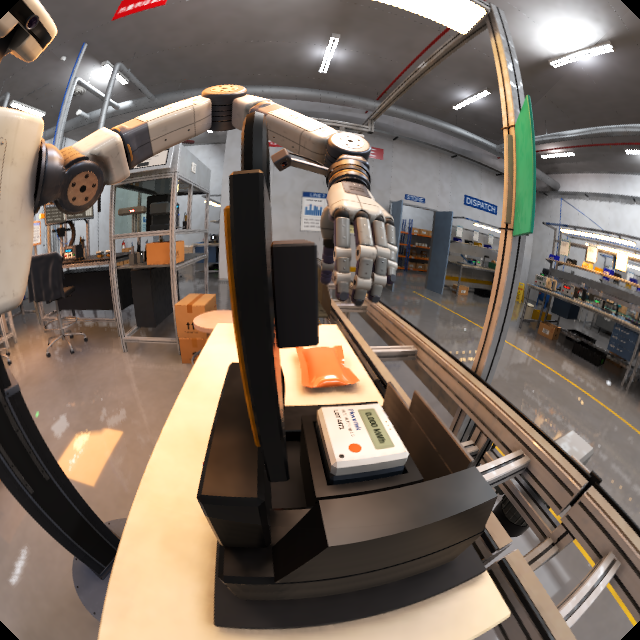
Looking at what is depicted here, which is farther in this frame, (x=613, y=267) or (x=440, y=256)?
(x=440, y=256)

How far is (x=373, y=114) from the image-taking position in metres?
1.286

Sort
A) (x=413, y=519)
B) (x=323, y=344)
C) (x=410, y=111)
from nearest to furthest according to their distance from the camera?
(x=413, y=519)
(x=323, y=344)
(x=410, y=111)

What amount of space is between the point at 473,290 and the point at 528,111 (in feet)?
26.203

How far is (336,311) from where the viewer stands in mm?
1081

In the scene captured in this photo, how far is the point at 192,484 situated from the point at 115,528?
2.601 feet

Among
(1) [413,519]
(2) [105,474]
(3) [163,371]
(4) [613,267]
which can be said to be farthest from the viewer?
(4) [613,267]

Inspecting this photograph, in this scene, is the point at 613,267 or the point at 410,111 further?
the point at 410,111

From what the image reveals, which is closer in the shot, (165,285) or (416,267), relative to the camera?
(165,285)

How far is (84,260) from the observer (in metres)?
2.135

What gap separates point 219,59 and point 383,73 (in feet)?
10.133

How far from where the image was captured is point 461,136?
449.8 cm

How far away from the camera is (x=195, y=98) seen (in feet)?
1.154

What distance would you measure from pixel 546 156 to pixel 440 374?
334.16 inches

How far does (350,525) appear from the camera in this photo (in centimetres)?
10.7

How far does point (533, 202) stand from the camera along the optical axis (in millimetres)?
334

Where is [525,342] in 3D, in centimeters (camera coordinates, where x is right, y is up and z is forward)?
(323.4, -35.4, 328.0)

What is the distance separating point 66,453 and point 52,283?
1754 mm

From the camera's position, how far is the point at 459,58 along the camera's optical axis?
2341 millimetres

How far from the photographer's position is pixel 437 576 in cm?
15.5

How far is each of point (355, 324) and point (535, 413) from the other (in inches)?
96.76

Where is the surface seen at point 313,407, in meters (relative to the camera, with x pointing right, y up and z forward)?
(-0.010, -0.137, 0.400)

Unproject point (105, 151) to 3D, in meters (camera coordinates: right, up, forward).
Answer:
(-0.326, 0.256, 0.248)
